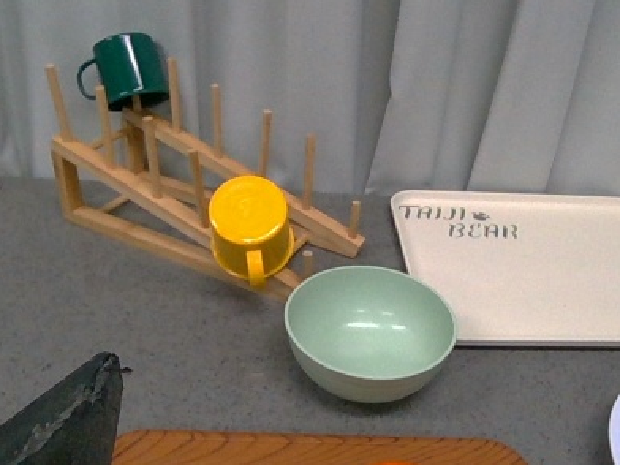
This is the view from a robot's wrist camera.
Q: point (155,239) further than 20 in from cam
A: yep
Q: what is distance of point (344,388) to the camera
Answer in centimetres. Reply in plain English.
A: Measured from the camera, point (344,388) is 45.0 cm away.
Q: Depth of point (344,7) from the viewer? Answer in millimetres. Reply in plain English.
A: The depth of point (344,7) is 667 mm.
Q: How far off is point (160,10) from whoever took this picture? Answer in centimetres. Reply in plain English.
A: From the lens, point (160,10) is about 69.5 cm away.
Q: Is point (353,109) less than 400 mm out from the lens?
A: nope
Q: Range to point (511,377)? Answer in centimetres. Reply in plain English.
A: Measured from the camera, point (511,377) is 52.3 cm away.
